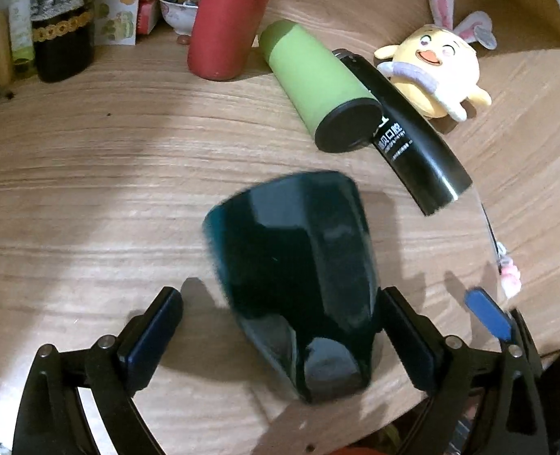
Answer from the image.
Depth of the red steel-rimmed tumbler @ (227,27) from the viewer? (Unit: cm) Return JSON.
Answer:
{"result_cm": 15.4}
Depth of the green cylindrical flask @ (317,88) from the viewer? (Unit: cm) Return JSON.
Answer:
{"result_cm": 17.4}
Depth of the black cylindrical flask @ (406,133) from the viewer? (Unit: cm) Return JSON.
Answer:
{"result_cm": 19.9}
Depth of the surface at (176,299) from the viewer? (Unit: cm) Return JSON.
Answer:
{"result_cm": 10.5}
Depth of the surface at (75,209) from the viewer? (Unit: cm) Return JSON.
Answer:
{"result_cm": 11.1}
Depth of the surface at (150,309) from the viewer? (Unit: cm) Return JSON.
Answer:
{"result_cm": 8.8}
